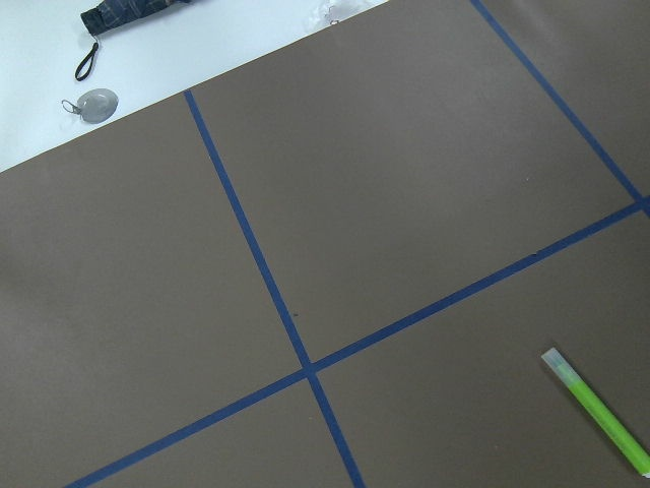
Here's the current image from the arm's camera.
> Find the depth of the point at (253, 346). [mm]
499 mm.
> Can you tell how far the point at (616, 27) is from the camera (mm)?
601 mm.
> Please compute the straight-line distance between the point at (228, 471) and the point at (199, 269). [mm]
212 mm.
